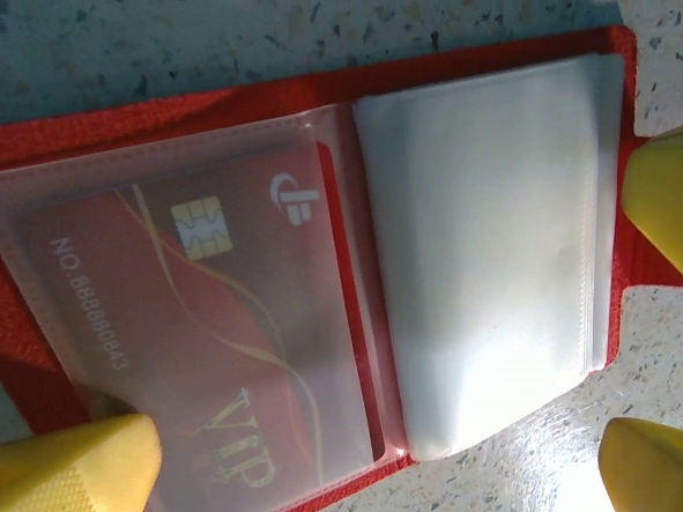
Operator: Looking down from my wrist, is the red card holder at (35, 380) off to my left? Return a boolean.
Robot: True
